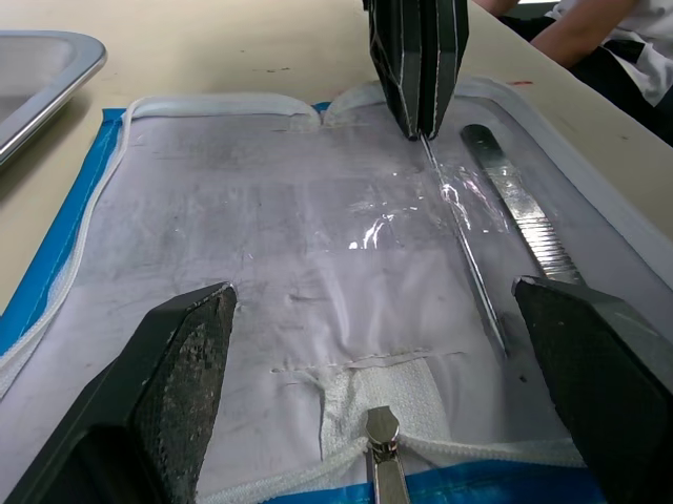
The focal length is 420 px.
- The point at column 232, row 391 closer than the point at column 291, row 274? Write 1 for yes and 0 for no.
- 1
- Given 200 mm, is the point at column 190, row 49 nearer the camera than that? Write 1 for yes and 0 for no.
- 0
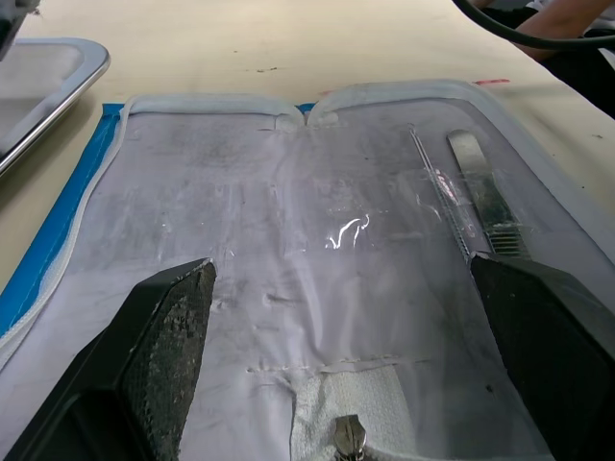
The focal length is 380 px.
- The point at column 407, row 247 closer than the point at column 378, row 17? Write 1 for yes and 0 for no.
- 1
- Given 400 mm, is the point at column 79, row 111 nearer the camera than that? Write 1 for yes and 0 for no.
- 1
